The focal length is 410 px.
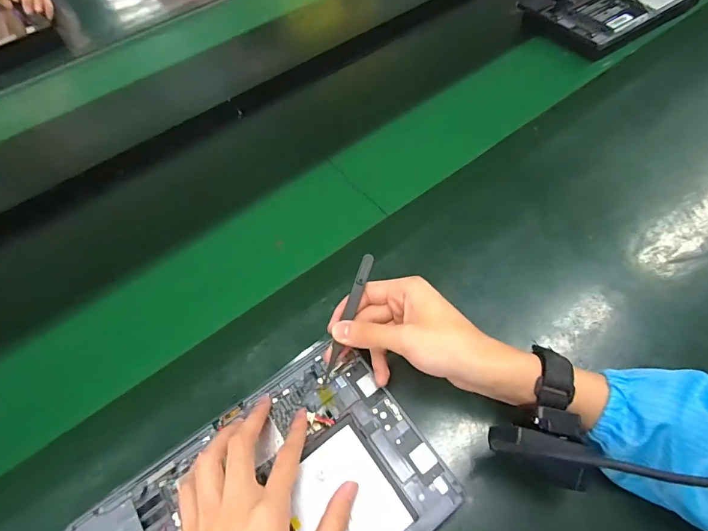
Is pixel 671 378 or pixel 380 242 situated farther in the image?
pixel 380 242

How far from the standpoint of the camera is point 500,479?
0.326m

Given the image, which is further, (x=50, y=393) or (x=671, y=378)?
(x=50, y=393)

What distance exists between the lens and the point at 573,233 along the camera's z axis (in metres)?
0.424

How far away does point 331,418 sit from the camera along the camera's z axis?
13.42 inches

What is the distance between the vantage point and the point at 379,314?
1.127 ft

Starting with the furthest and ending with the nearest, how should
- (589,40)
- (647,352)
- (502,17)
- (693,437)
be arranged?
(502,17), (589,40), (647,352), (693,437)

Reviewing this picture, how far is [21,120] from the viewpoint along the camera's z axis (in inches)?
38.75

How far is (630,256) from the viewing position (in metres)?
0.406

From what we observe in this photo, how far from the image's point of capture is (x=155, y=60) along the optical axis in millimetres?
1180

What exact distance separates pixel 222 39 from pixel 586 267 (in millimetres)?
1295

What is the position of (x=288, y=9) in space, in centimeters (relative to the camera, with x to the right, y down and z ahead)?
(-21.9, -89.5, 145.5)

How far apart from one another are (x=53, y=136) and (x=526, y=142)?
953 millimetres

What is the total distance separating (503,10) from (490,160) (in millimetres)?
474

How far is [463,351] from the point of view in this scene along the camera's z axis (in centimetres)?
29.7

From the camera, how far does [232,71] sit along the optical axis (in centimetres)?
129.6

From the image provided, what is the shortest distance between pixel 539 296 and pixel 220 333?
1.041 feet

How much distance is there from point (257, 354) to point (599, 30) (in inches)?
25.85

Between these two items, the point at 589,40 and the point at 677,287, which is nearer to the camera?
the point at 677,287

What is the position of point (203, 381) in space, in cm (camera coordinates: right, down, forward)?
(-13.9, 10.9, 39.5)

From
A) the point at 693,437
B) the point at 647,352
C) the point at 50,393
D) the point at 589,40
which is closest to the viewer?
the point at 693,437

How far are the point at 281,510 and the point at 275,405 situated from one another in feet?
0.309

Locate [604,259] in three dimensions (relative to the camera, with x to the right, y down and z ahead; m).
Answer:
(0.261, -0.006, 0.406)
